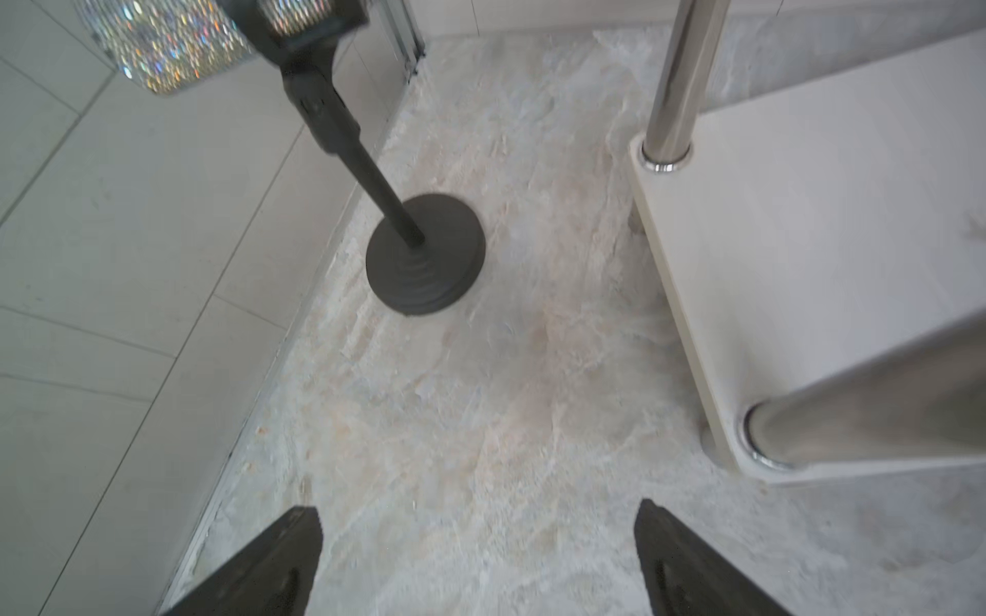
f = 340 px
For alignment with the mic stand @ (424, 256), the direction of travel is left.
Depth-wise, along the approach, the mic stand @ (424, 256) lies in front of the fingers by twenty-two centimetres.
